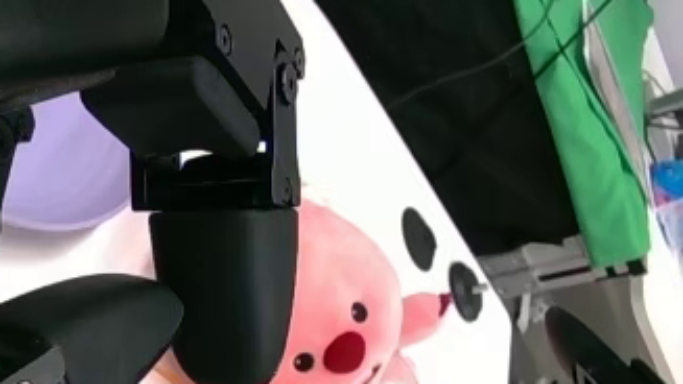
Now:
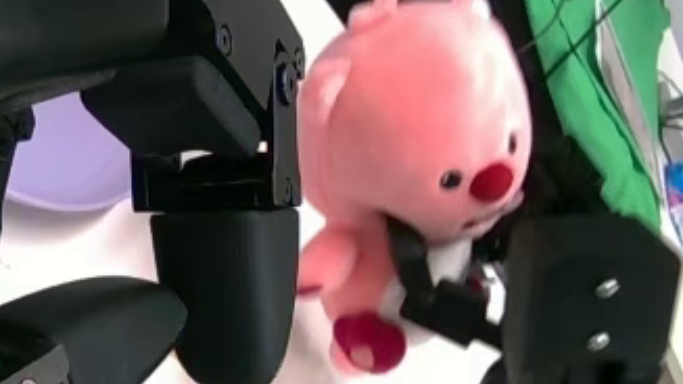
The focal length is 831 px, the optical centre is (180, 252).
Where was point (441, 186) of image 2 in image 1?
moved
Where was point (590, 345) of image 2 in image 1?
moved
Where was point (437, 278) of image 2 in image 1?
moved
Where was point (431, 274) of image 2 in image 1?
moved
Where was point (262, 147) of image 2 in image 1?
on the gripper
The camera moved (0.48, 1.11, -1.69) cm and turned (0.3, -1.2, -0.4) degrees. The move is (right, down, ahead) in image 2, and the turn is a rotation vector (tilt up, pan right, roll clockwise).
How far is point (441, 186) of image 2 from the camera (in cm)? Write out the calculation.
Same point in image 1: it moved, so can't triangulate
Estimated depth ≈ 36.3 cm
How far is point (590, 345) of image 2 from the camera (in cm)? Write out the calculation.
Same point in image 1: it moved, so can't triangulate
Estimated depth ≈ 30.2 cm
